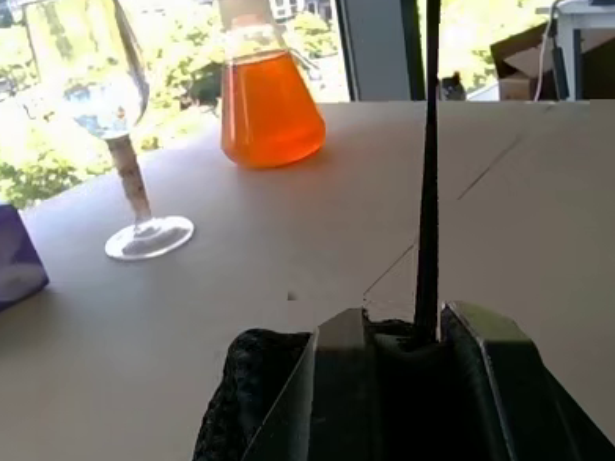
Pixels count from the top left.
Say the depth of the spot at pixel (x=500, y=181). Answer in centimeters. Write numbers in words.
forty-three centimetres
Say the depth of the spot at pixel (x=304, y=142). Answer in centimeters. Write numbers in words.
fifty-seven centimetres
Say the depth of the spot at pixel (x=224, y=189). Answer in centimeters. Write numbers in words.
fifty-four centimetres
Say the depth of the spot at pixel (x=41, y=11). Answer in centimeters. Write numbers in words.
thirty-nine centimetres
Say the depth of the spot at pixel (x=310, y=162). Answer in centimeters. Write numbers in words.
fifty-six centimetres
